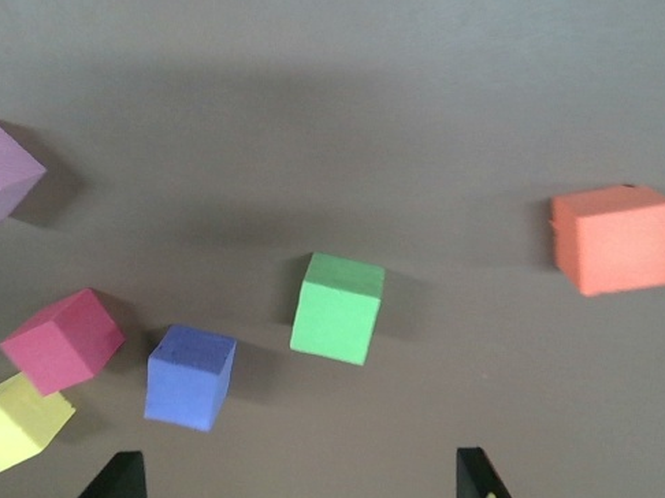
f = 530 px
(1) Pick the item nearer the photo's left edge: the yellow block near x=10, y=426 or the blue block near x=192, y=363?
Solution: the yellow block
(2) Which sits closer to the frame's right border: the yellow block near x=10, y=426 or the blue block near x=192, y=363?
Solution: the blue block
